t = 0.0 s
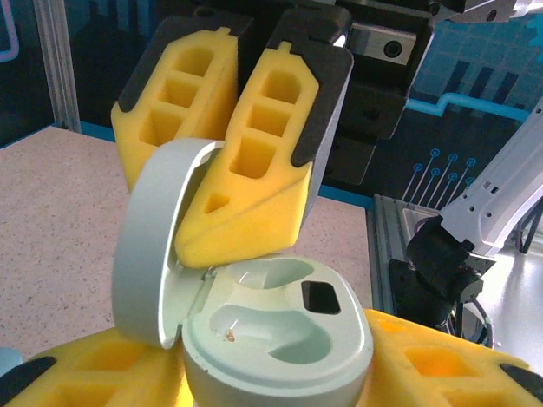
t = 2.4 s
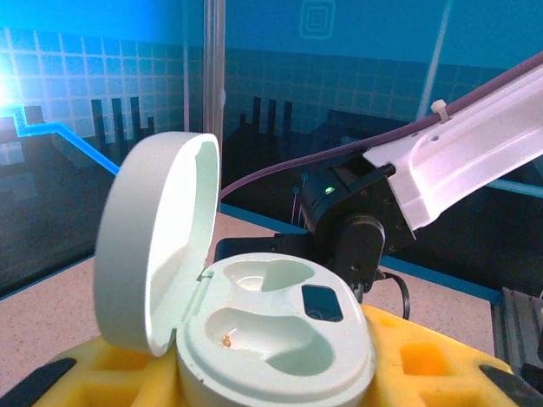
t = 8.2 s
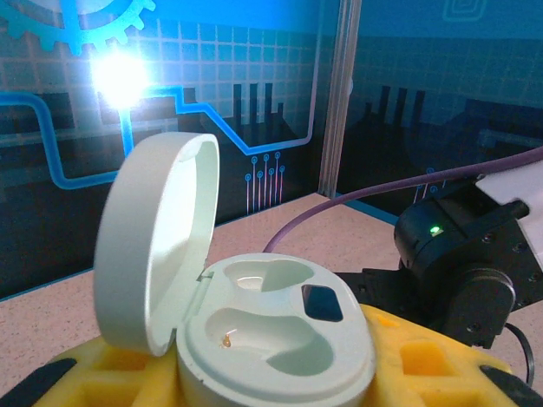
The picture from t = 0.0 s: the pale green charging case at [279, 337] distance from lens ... 3 in.
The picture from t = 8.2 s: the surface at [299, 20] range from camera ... 29 in.
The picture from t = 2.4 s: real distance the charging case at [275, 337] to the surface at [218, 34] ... 34 in.
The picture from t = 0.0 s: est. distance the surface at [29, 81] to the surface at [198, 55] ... 30 in.
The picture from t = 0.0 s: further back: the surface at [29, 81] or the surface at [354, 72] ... The surface at [29, 81].
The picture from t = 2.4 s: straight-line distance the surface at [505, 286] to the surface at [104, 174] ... 33 in.
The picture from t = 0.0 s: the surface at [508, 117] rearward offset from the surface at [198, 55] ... 20 in.
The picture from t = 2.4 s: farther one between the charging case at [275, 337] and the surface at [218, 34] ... The surface at [218, 34].
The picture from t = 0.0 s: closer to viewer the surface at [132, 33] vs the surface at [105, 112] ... The surface at [132, 33].
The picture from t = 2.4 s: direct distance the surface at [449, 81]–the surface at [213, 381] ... 28 in.
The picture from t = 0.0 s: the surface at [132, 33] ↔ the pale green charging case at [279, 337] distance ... 30 in.
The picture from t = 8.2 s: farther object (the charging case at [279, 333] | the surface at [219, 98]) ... The surface at [219, 98].
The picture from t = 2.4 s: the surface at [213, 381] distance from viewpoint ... 2 in.
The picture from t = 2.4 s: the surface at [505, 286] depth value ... 26 in.
